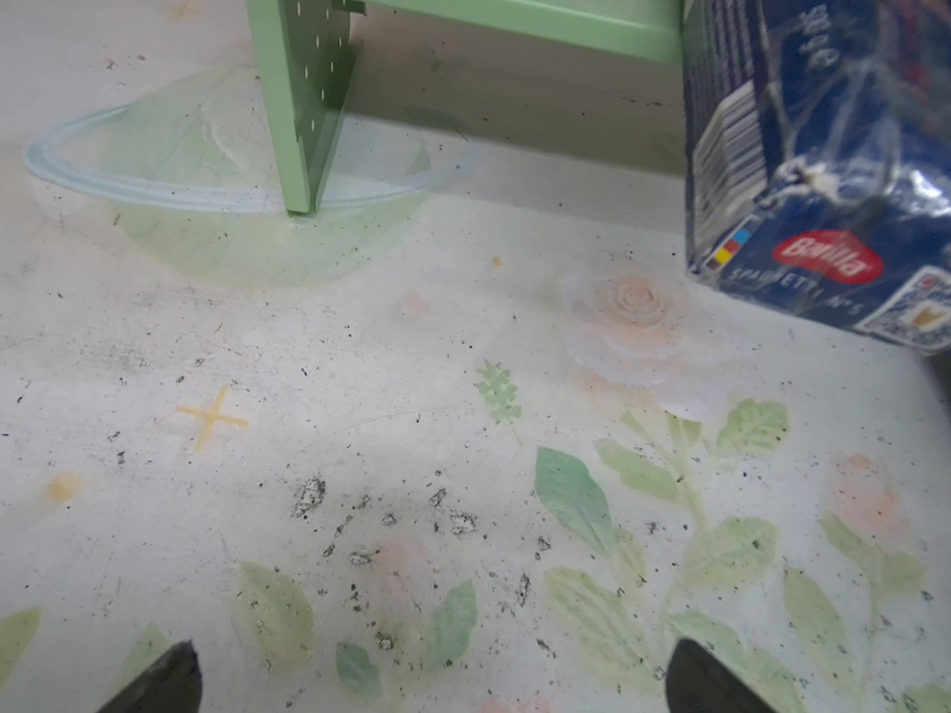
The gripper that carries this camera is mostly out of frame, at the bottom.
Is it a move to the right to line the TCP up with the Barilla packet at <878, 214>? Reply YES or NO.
YES
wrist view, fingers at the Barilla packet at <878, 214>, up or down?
Up
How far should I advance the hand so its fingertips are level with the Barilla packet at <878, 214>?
1.8 inches
